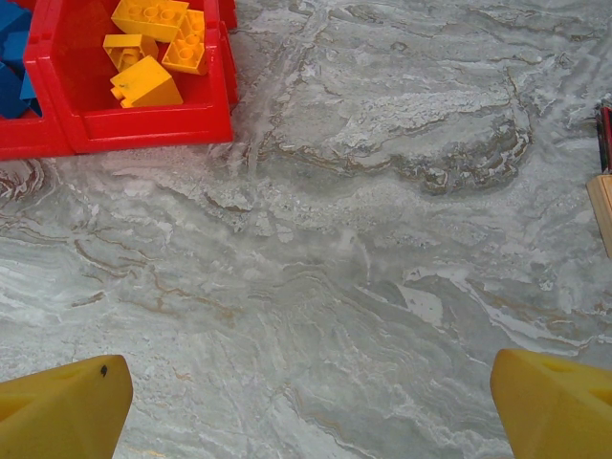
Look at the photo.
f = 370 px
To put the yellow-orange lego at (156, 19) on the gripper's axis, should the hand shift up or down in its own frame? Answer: Up
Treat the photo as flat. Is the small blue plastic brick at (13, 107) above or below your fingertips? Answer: Above
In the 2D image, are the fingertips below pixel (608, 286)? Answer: Yes
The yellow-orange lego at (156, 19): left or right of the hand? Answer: Left
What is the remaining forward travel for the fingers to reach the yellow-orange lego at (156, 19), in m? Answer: 0.311 metres
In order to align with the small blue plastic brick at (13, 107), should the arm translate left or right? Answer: Left
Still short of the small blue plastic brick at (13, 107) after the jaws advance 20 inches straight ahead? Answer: No
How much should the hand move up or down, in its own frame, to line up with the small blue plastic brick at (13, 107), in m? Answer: 0.033 metres up
